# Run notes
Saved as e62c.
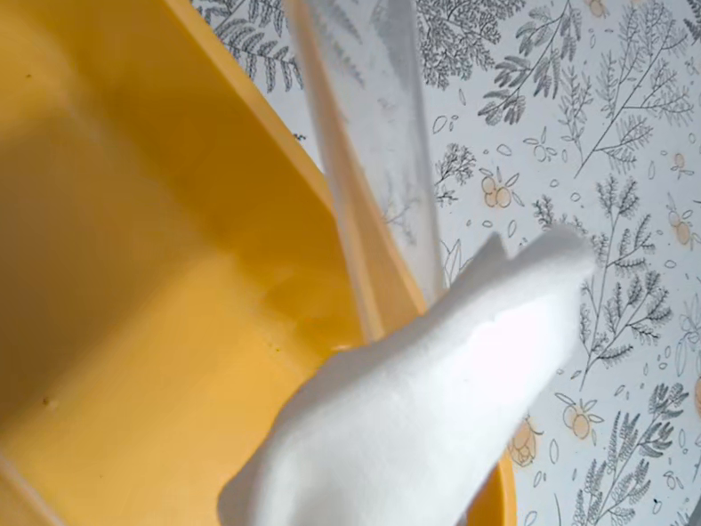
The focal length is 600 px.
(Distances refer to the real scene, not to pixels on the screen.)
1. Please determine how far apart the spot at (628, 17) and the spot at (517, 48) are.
approx. 0.103 m
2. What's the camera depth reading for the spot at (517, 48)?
approx. 0.309 m
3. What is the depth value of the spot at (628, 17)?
approx. 0.363 m
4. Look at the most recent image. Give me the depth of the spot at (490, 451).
approx. 0.095 m
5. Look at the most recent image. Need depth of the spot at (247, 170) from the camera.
approx. 0.170 m
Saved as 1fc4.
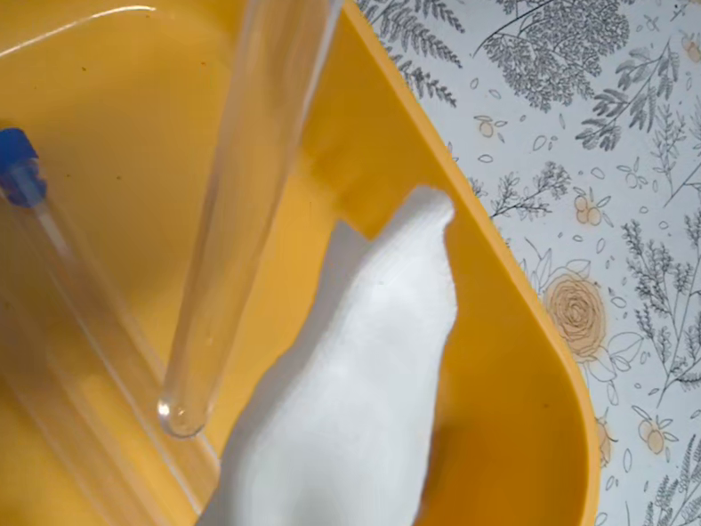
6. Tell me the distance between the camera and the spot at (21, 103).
approx. 0.195 m
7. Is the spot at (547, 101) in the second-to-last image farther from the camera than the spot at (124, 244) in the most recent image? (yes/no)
yes
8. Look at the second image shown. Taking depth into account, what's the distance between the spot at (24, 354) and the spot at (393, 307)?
approx. 0.135 m
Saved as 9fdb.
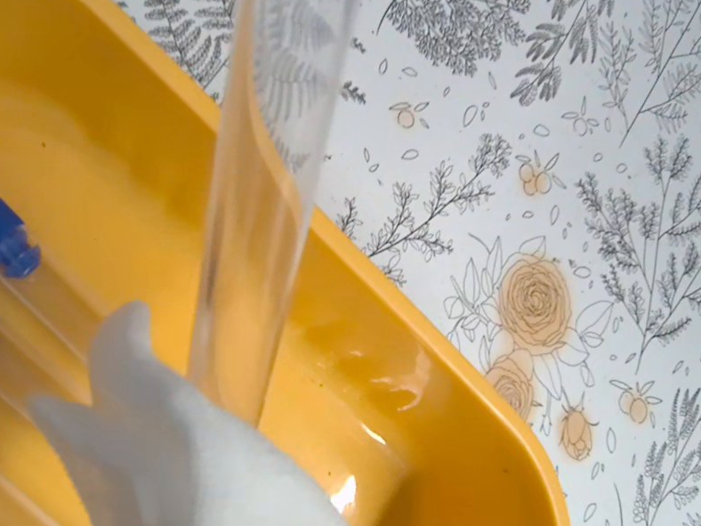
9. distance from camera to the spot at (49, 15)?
approx. 0.145 m
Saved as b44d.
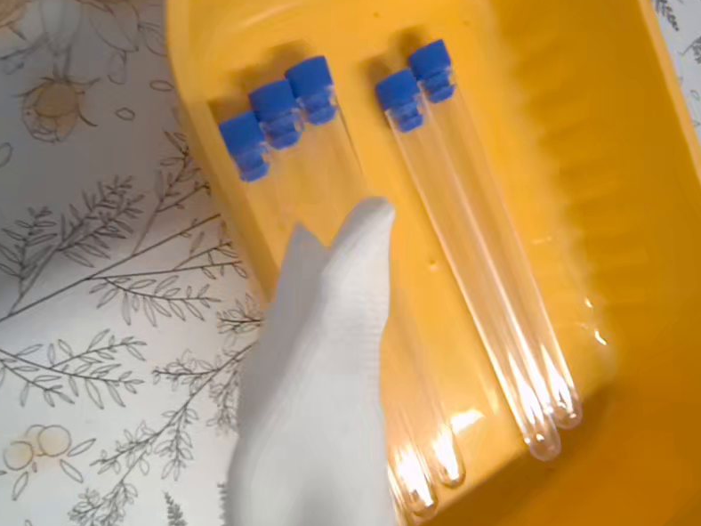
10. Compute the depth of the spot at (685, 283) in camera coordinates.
approx. 0.237 m
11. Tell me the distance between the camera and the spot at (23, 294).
approx. 0.185 m
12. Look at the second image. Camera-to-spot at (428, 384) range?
approx. 0.101 m
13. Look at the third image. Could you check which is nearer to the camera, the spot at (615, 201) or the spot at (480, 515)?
the spot at (480, 515)
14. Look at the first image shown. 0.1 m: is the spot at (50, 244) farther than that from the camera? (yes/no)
yes
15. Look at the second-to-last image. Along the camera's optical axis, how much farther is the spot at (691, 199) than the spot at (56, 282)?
approx. 0.129 m
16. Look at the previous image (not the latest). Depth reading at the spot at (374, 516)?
approx. 0.214 m
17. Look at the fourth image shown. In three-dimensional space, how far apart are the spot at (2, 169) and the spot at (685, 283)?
approx. 0.246 m
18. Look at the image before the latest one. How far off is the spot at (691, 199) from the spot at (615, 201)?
approx. 0.053 m
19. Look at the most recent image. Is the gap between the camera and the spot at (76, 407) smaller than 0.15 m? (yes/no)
no
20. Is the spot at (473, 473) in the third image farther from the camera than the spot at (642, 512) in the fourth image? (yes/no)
no
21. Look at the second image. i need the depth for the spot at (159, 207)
approx. 0.208 m
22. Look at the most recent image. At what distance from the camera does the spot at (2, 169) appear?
approx. 0.185 m
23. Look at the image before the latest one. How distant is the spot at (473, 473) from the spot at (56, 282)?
approx. 0.143 m
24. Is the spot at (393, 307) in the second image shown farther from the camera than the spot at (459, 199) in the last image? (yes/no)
no
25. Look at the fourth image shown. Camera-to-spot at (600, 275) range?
approx. 0.266 m
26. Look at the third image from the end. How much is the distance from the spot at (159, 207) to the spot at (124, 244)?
approx. 0.017 m
